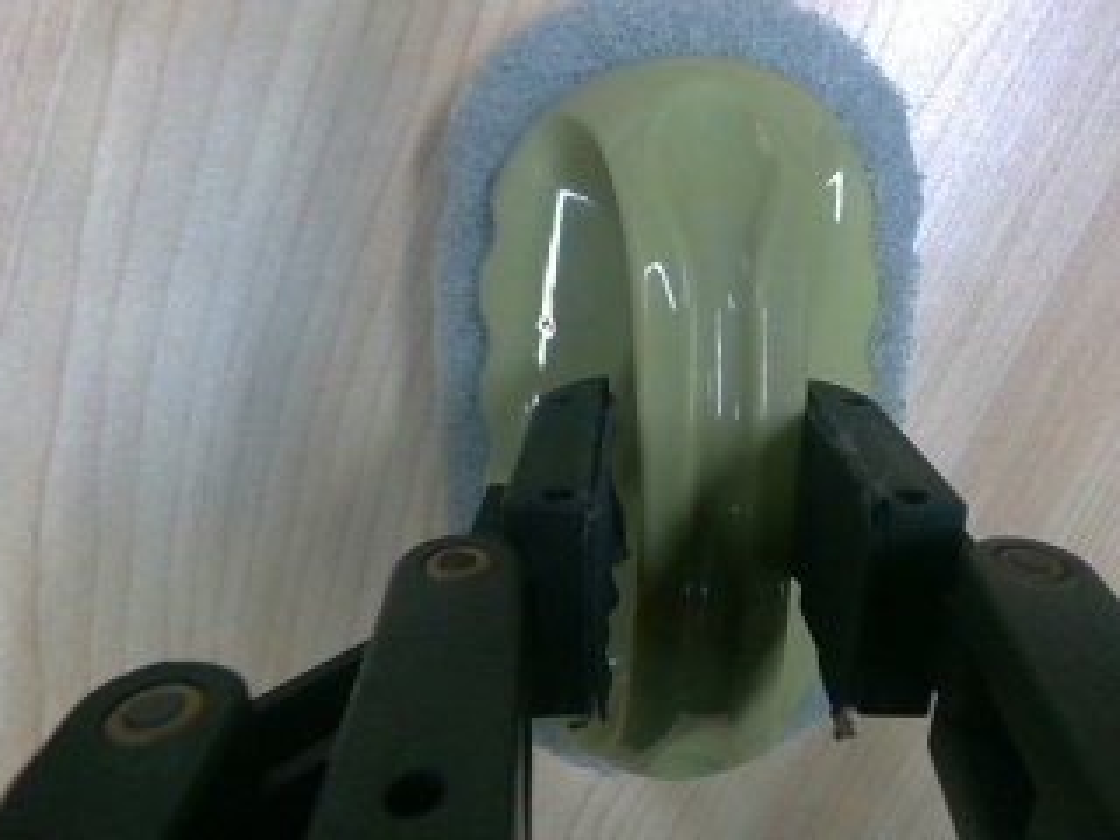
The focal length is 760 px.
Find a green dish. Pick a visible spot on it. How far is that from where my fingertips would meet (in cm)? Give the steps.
Where the fingertips would meet: pixel (695, 471), depth ≈ 11.4 cm
Green dish: pixel (677, 271), depth ≈ 9.4 cm
Ahead = object depth - fingertip depth = 9.4 - 11.4 = -2.0 cm
Right of the fingertips ≈ -0.4 cm
Down from the fingertips ≈ -2.6 cm
Distance = √(ahead² + right² + down²) = √((-2.0)² + (-0.4)² + (-2.6)²) = 3.3 cm
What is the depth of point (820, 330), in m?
0.120
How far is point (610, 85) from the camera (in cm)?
10.4
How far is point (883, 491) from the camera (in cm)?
7.7
